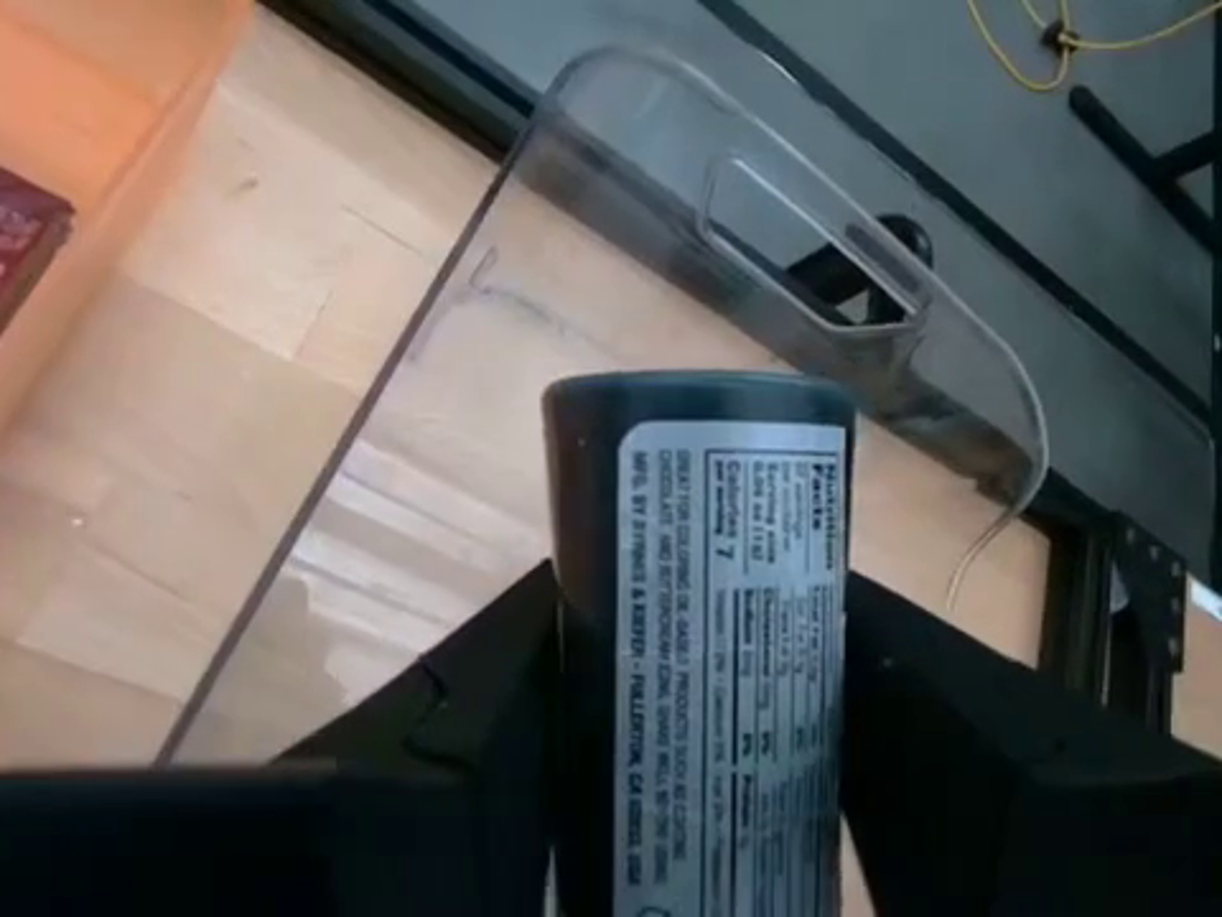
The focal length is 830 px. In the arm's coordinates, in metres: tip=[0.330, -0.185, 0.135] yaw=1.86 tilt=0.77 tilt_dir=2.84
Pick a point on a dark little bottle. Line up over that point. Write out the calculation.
Dark little bottle: at (698, 589)
Spot straight below the gripper: (403, 635)
Offset right in the image ≈ -0.020 m, ignoring height (the point only appears right of the landing spot because of the viewpoint)
Offset up in the image ≈ -0.003 m
Image right, in the arm's axes = (cos(yaw), sin(yaw)) = (cos(1.86), sin(1.86)) = (-0.285, 0.958)
Image up, in the arm's axes = (-sin(yaw), cos(yaw)) = (-0.958, -0.285)
Move = offset right × image right + offset up × image up = -0.020 × (-0.285, 0.958) + (-0.003) × (-0.958, -0.285) = (0.009, -0.018) m
New position = tip + move = (0.330, -0.185) + (0.009, -0.018) = (0.339, -0.203) m
Length of the move = √(0.009² + (-0.018)²) = 0.02012 m
Lined up before moving (within 0.02 m)? 0.02012 ≥ 0.02, so no
